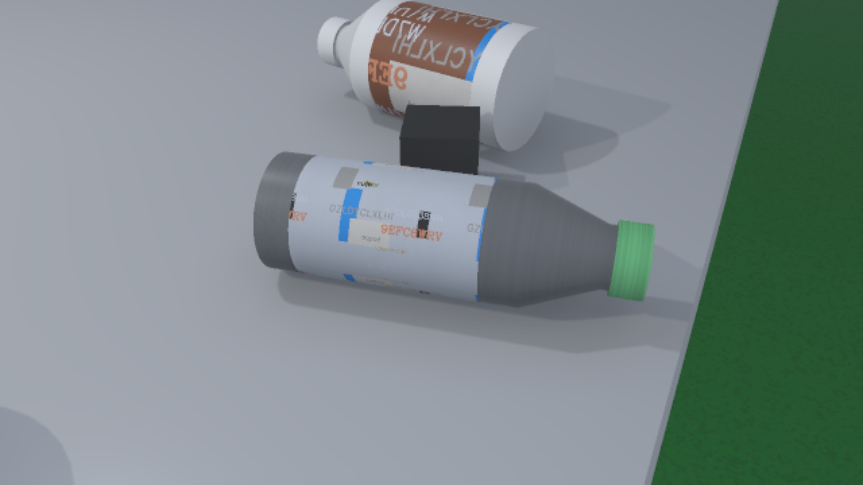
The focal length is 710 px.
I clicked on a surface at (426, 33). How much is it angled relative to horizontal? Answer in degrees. 35°
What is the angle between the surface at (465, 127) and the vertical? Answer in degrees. 90°
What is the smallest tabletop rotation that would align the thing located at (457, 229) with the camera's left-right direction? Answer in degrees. 15°
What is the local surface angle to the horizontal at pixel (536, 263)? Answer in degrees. 72°
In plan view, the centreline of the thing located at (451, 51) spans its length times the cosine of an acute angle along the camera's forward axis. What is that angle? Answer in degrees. 54°
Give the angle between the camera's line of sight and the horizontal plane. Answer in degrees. 35°
